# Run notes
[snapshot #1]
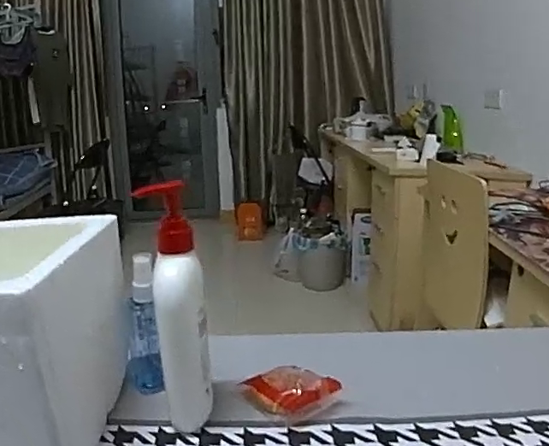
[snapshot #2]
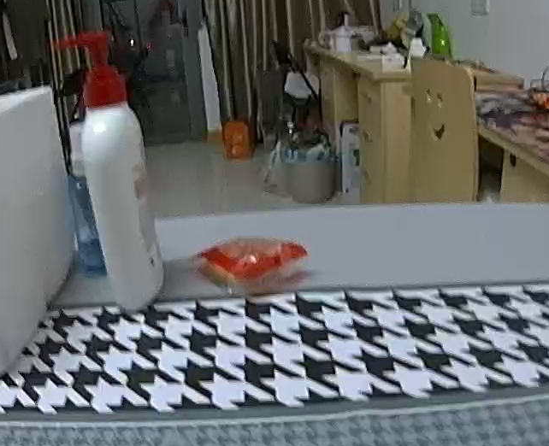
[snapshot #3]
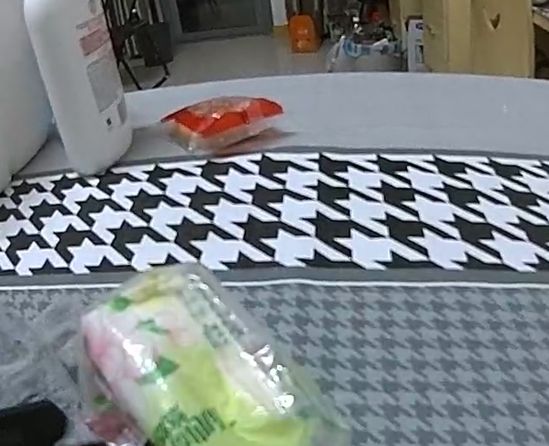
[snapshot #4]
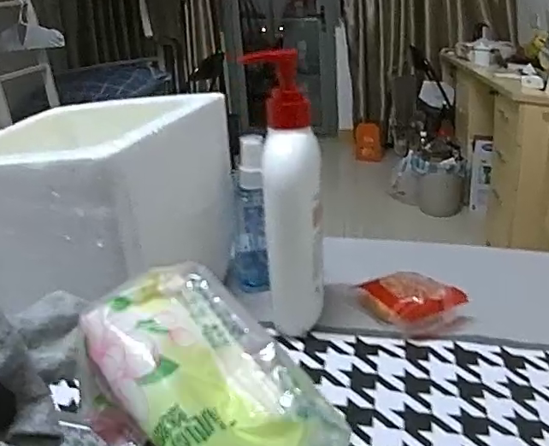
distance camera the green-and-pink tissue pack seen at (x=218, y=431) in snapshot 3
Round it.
Depth: 0.1 m.

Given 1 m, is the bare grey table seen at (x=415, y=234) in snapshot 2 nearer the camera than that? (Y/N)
Y

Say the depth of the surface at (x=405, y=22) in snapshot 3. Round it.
Approximately 2.3 m.

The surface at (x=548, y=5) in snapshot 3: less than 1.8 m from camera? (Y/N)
Y

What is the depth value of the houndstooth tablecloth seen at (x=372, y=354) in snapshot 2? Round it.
The depth is 0.3 m.

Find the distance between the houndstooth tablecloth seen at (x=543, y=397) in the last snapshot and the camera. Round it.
The houndstooth tablecloth seen at (x=543, y=397) in the last snapshot sits about 0.3 m away.

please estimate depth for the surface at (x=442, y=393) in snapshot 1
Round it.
It's roughly 0.4 m from the lens.

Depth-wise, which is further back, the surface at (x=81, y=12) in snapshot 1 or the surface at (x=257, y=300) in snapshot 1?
The surface at (x=81, y=12) in snapshot 1 is the farther one.

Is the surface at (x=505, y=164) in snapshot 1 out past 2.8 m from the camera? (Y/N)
N

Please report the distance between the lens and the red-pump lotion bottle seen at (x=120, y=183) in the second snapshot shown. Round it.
Depth: 0.3 m.

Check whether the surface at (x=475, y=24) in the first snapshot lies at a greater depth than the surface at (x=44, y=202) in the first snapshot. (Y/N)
N

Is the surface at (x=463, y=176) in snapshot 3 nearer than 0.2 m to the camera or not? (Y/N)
N

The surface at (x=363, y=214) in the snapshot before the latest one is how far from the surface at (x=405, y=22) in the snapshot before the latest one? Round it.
The distance is about 2.4 m.

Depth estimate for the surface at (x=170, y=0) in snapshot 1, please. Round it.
Its depth is about 3.7 m.

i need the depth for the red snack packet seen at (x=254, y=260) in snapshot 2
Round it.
Approximately 0.4 m.

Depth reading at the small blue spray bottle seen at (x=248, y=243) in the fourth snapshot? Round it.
0.4 m.

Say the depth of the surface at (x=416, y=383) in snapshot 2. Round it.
Roughly 0.3 m from the viewpoint.

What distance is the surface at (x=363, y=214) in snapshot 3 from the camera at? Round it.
0.3 m or so.

